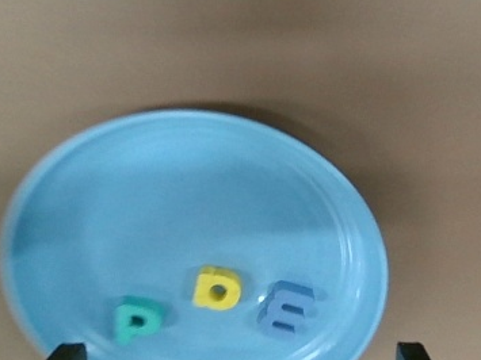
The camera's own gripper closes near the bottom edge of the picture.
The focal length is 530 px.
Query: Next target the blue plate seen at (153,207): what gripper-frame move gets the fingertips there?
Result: Left: 0.055 m, up: 0.025 m and forward: 0.116 m
